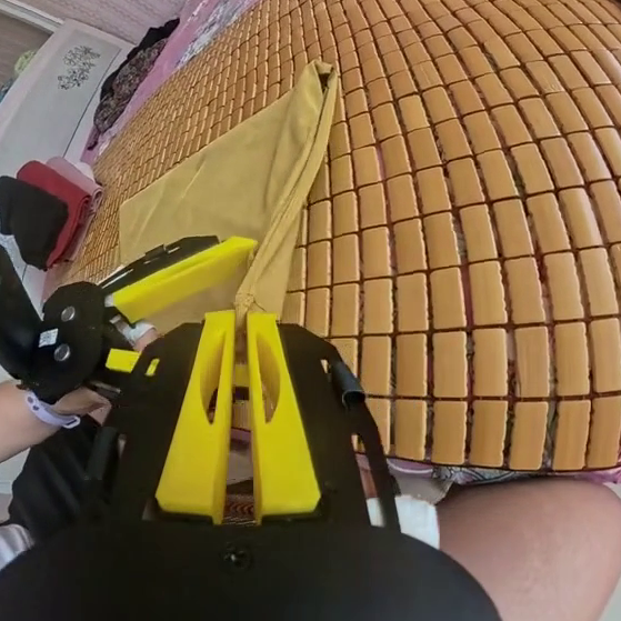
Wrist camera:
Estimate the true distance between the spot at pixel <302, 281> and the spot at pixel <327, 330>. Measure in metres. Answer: About 0.043 m.
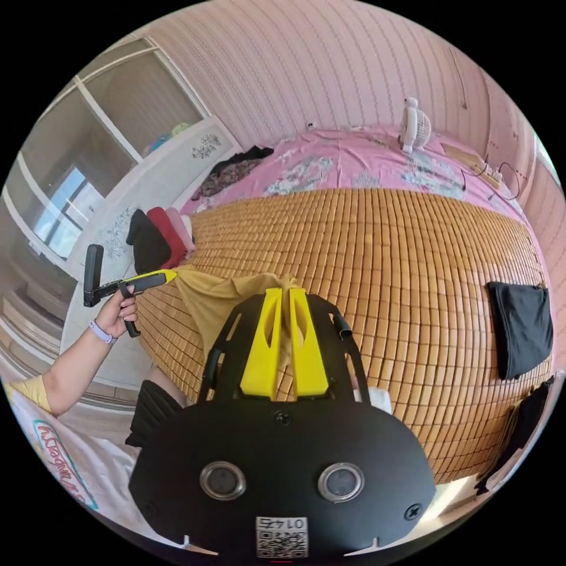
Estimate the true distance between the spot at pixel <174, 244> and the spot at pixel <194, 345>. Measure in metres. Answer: About 0.415 m.
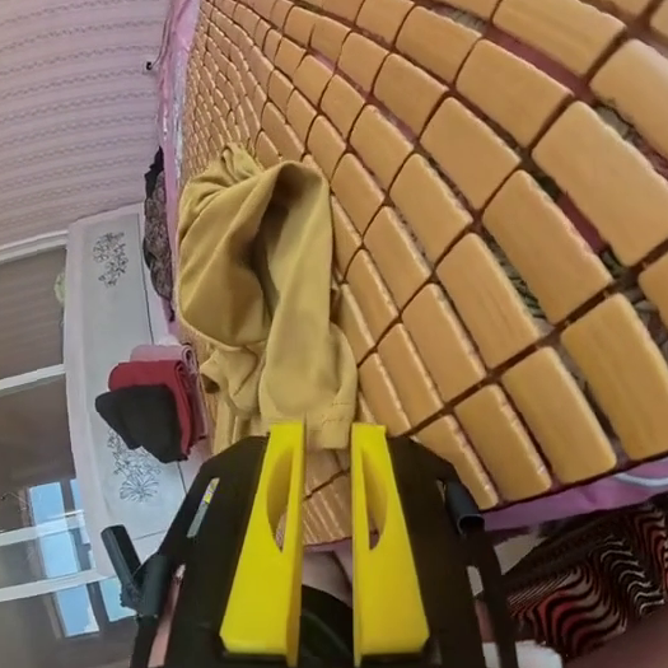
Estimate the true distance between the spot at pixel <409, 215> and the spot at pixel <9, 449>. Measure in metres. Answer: About 1.795 m.
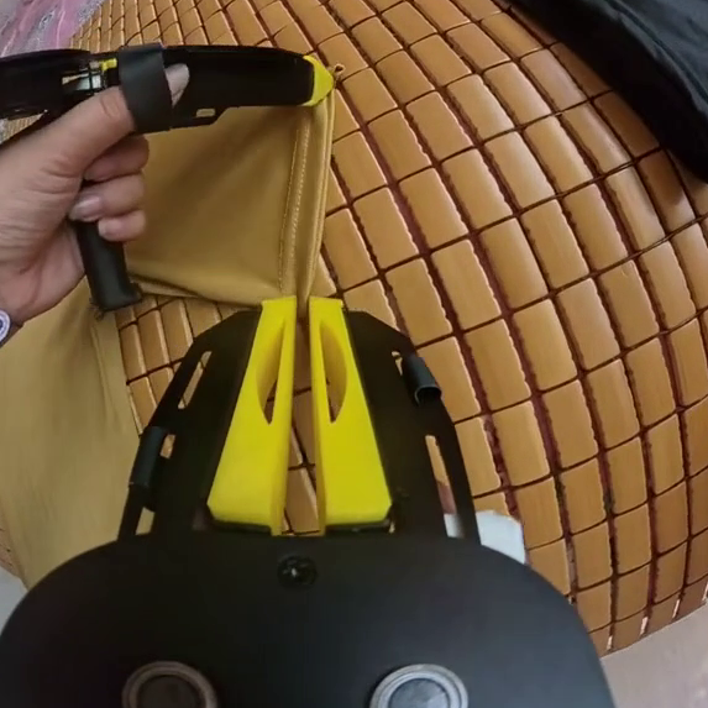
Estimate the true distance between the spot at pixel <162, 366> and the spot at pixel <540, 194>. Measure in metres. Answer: About 0.216 m.
